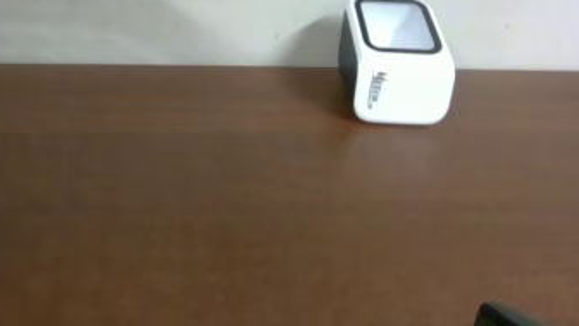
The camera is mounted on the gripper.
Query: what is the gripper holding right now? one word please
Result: nothing
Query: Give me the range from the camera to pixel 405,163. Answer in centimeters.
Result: 49.4 centimeters
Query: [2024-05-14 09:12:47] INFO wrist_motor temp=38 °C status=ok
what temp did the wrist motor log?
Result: 38 °C
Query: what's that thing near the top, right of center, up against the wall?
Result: it's a small white boxy device with a black-framed window on it.
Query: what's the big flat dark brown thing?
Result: it looks like a wooden tabletop.
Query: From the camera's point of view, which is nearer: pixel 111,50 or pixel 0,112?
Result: pixel 0,112
